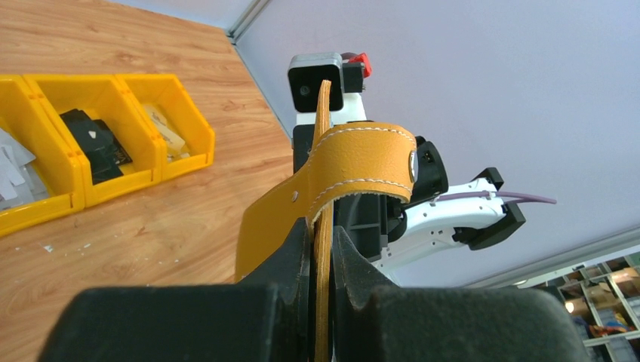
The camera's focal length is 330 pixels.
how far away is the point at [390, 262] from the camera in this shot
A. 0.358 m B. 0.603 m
B. 0.603 m

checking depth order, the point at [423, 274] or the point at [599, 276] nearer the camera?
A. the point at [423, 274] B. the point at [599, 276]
A. the point at [423, 274]

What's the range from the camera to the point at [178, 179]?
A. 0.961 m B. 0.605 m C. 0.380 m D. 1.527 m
B. 0.605 m

